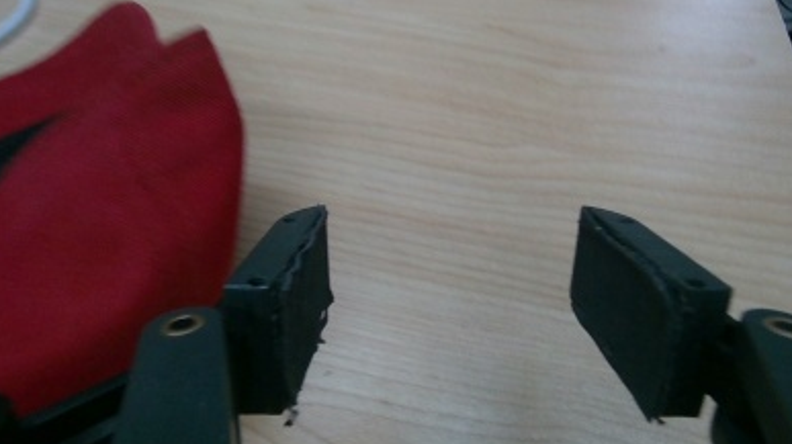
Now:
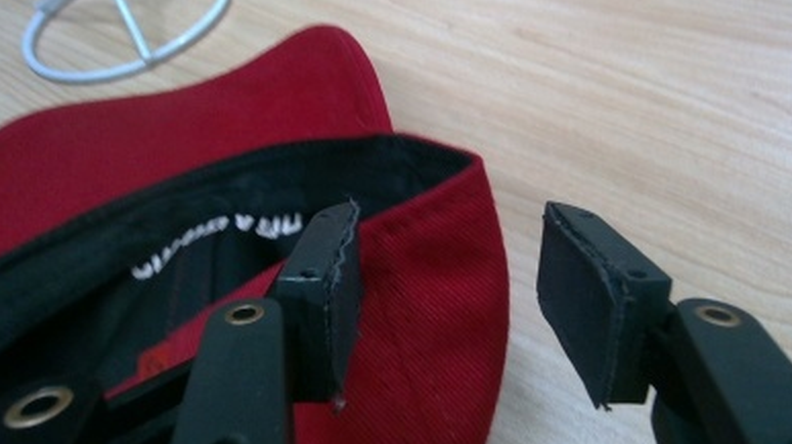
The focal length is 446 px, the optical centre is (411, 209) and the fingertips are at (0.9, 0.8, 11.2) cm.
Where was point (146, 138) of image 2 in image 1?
out of view
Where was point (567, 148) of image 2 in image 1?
[349, 80]
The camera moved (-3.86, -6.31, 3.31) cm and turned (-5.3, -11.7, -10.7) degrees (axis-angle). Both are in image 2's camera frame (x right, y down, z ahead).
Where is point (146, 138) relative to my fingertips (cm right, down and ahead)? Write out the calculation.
In image 1: out of view, so can't triangulate
Depth: about 21.0 cm
Right of the camera = (x - centre x) * depth / focal length = (146 - 411) * 21.0 / 446 = -12.5 cm
Down from the camera = (y - centre y) * depth / focal length = (138 - 209) * 21.0 / 446 = -3.3 cm
Offset = (right, down, depth) - fingertips = (-12.5, -3.3, 21.0) - (0.9, 0.8, 11.2) = (-13.4, -4.1, 9.8) cm
Is that point where the fingertips would close? no
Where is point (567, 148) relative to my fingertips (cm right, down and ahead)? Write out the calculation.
In image 1: (349, 80)
Lens distortion: small
Without the rotation = (349, 80) rotated by (5.3, 11.7, 10.7) degrees = (469, 33)
Disparity in y = 33 - 148 = -115 px
Pixels from centre = 33 - 209 = -176 px
Depth = (focal length * move down - pixels from centre * move ahead) / disparity = (446 * (-6.31) - (-176) * 3.31) / (-115) = (-2814.26 - (-582.56)) / (-115) = -2231.7 / (-115) = 19.4 cm
Right of the camera = (x - centre x) * depth / focal length = (567 - 411) * 19.4 / 446 = 6.8 cm
Down from the camera = (y - centre y) * depth / focal length = (148 - 209) * 19.4 / 446 = -2.7 cm
Offset = (right, down, depth) - fingertips = (6.8, -2.7, 19.4) - (0.9, 0.8, 11.2) = (5.9, -3.5, 8.2) cm
Is that point where the fingertips would close? no
